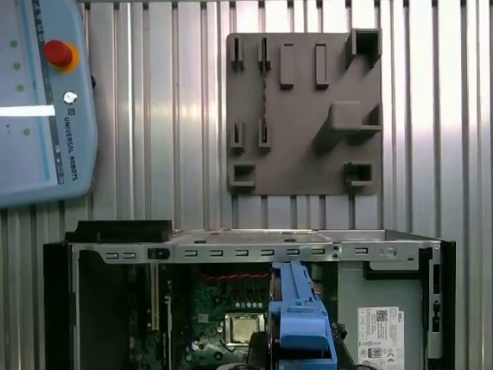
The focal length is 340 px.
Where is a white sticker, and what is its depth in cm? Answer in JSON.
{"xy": [381, 323], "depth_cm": 31.1}
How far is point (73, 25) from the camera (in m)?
0.418
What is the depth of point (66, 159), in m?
0.424
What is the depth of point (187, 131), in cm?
46.2
